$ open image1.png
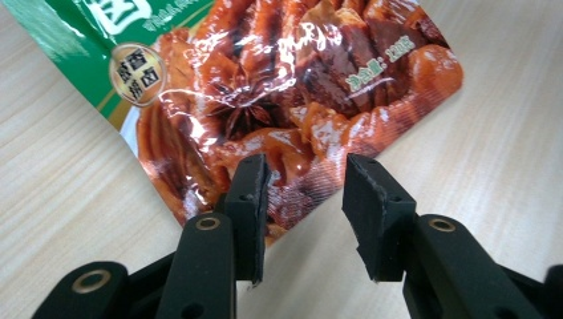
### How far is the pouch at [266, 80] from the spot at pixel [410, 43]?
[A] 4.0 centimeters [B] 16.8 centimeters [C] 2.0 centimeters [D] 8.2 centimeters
[D]

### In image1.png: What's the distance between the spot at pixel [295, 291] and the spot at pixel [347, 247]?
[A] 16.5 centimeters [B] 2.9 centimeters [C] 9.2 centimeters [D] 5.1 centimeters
[B]

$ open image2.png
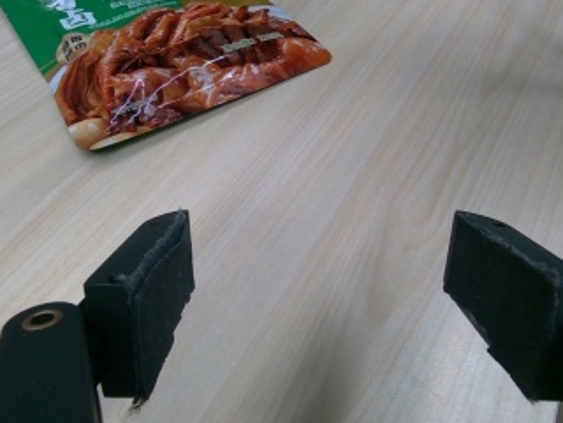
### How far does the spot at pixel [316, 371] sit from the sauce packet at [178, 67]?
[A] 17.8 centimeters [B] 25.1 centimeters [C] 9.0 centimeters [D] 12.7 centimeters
[A]

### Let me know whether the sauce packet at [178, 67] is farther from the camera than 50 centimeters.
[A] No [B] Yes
[A]

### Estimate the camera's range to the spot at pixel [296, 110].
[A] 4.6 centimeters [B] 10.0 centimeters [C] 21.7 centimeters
[C]

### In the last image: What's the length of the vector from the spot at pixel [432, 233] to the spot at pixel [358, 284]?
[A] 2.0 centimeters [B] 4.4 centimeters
[B]

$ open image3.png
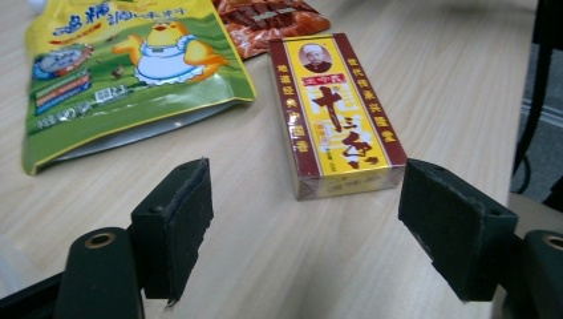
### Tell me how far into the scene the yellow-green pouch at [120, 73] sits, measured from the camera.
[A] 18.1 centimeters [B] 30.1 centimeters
[A]

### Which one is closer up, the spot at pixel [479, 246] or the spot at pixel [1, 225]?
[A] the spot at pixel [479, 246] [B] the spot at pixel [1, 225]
[A]

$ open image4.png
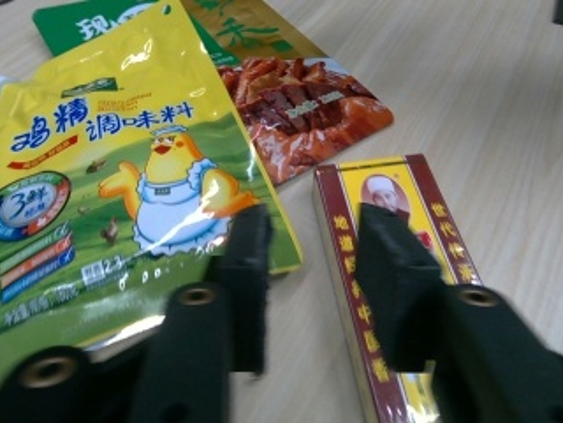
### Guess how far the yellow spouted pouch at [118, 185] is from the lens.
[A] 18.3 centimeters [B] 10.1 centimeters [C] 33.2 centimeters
[A]

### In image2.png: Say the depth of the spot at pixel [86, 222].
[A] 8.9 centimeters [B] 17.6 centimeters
[B]

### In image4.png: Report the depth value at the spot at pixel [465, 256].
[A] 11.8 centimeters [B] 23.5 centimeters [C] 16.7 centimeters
[C]

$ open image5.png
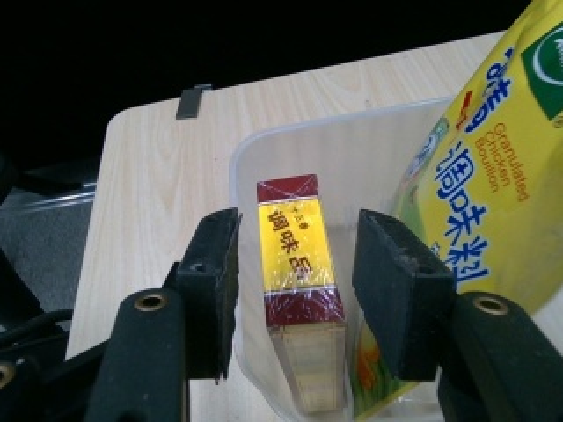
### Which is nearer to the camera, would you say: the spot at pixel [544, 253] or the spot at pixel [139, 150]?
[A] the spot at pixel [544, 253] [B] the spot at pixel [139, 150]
[A]

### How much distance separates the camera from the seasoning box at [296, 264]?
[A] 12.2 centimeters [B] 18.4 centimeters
[A]

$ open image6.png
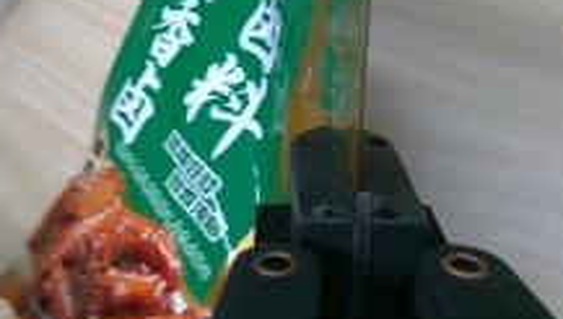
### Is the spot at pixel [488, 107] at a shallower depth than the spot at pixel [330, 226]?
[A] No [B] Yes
[A]

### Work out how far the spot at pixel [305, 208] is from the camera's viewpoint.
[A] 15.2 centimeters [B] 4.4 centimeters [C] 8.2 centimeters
[C]

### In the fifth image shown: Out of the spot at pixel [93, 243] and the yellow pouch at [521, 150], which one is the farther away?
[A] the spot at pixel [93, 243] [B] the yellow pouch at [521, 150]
[A]

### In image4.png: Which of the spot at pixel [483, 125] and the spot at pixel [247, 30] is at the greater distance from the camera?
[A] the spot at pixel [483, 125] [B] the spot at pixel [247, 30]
[B]

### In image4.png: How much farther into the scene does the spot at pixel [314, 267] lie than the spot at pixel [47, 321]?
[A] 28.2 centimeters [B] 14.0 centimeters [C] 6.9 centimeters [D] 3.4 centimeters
[D]

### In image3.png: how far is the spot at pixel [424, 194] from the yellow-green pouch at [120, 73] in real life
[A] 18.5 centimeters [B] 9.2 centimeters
[A]

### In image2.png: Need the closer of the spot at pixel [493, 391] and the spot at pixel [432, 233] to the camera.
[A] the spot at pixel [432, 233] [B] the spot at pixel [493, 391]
[B]

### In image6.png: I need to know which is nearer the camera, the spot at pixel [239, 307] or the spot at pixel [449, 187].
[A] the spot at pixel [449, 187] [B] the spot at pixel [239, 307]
[B]

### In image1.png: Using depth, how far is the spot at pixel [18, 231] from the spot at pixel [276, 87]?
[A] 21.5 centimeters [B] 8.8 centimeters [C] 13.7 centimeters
[C]

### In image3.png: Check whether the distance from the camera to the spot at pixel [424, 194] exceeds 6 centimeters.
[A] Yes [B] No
[A]

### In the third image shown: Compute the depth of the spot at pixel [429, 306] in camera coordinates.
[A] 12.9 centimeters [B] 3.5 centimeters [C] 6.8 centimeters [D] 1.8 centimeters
[A]

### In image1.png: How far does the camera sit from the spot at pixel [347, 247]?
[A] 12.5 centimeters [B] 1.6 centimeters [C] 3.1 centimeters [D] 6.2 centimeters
[A]

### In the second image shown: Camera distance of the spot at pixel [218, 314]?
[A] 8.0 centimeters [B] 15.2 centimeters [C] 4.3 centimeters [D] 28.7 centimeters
[B]

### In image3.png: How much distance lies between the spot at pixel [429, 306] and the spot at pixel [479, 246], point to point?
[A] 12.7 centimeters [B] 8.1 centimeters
[B]

